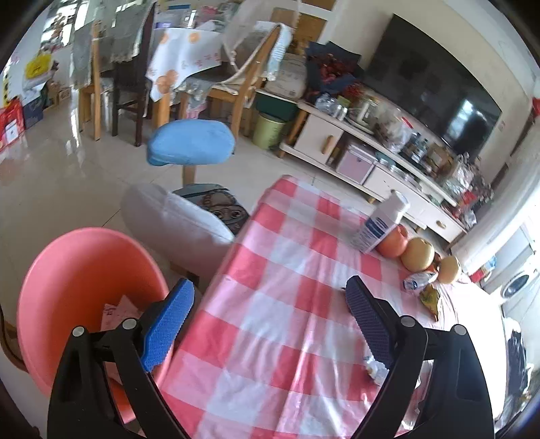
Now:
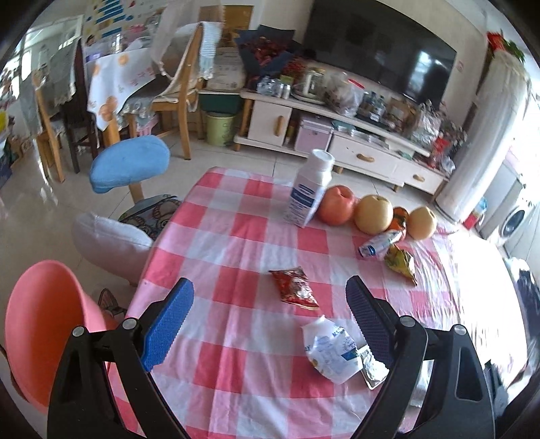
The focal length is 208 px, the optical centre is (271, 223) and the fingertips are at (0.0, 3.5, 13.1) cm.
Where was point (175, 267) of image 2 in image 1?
[258, 269]
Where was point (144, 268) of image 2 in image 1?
[224, 263]
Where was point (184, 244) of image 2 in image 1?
[266, 246]
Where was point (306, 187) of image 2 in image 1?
[382, 221]
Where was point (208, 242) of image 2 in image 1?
[290, 250]
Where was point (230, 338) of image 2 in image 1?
[307, 344]
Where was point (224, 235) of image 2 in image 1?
[304, 246]
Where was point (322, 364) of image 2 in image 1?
[375, 372]
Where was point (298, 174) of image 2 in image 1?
[379, 209]
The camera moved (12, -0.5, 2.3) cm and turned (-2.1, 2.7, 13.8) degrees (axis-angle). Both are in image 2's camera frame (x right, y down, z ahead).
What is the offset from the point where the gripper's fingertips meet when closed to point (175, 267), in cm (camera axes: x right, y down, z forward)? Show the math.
Same point in image 1: (258, 269)
Lens distortion: too large to triangulate
Depth by eye ≈ 26.8 cm
Right of the camera ≈ -13.6 cm
Down from the camera ≈ 6.3 cm
Offset = (right, down, depth) − fingertips = (-13.6, 6.3, 26.8) − (0.0, 3.5, 13.1) = (-13.6, 2.8, 13.7) cm
Between the fingers? no
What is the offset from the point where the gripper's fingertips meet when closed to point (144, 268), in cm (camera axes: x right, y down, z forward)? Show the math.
Same point in image 1: (224, 263)
Lens distortion: too large to triangulate
Depth by eye ≈ 25.1 cm
Right of the camera ≈ -18.0 cm
Down from the camera ≈ 6.5 cm
Offset = (right, down, depth) − fingertips = (-18.0, 6.5, 25.1) − (0.0, 3.5, 13.1) = (-18.0, 3.0, 12.0) cm
Between the fingers? no
